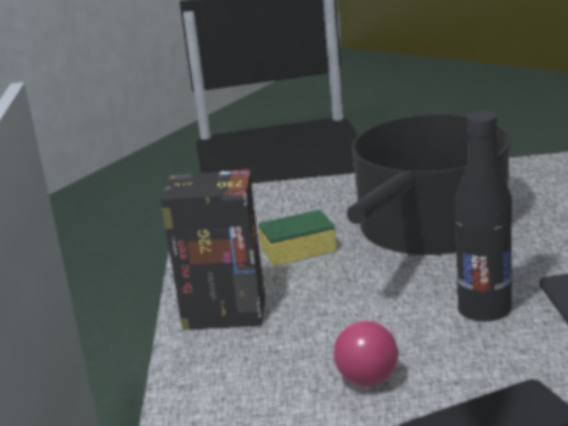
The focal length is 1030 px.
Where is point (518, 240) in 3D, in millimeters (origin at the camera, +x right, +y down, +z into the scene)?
(296, 35, 1321)

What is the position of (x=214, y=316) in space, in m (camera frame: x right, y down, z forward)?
(-0.080, 0.119, 1.186)

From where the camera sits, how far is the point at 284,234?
131.3 centimetres

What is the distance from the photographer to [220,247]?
114.7cm

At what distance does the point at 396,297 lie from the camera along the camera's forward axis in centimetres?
122.0

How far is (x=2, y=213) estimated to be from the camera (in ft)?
4.346

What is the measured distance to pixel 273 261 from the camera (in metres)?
1.316

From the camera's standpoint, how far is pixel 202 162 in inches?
108.60

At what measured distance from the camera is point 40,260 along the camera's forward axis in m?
1.494

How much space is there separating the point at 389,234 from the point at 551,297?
0.231m

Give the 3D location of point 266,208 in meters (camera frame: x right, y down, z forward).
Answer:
(-0.026, -0.006, 1.482)

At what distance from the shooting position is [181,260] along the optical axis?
3.795 ft

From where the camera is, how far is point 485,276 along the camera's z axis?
1129mm
